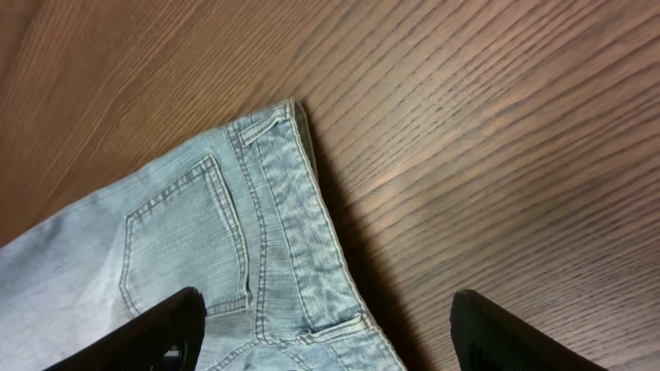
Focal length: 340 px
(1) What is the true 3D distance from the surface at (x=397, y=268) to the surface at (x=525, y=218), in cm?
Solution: Approximately 9.0 cm.
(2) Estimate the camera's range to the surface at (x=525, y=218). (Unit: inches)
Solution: It's roughly 8.1 in from the lens.
